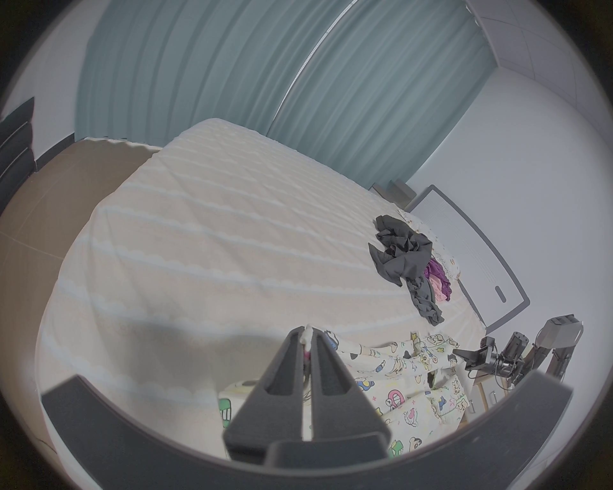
Let me know the depth of point [245, 325]. (in cm) Just the number. Answer: 19.1
From this vantage point, how far off is point [387, 180]? (in cm) Just the number. Answer: 175.6
Estimate the camera's range to point [360, 152]. (in cm) Just the number. Answer: 137.4
distance camera point [227, 211]
(in cm) Just the number. Answer: 30.8
closer one? point [370, 307] / point [411, 192] Answer: point [370, 307]
Compute the depth of point [256, 305] in camera coordinates. (in cm) Just the number. Answer: 21.7
Based on this photo, what's the distance between point [245, 325] and point [256, 305]? (in cm) Just the number. Answer: 3.3
